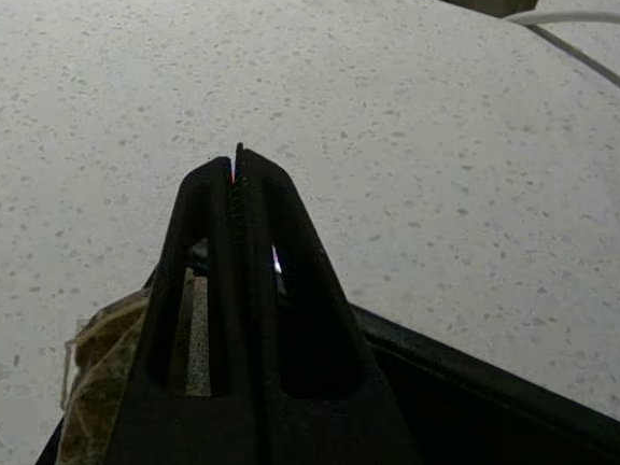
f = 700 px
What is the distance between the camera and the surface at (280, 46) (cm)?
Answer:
around 32.7 cm
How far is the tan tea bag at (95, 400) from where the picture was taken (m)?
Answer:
around 0.110 m
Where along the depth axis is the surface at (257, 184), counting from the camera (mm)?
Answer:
around 112 mm
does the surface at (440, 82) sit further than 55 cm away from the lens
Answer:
no
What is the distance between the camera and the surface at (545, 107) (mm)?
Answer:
around 318 mm
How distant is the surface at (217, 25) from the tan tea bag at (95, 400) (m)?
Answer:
around 0.260 m
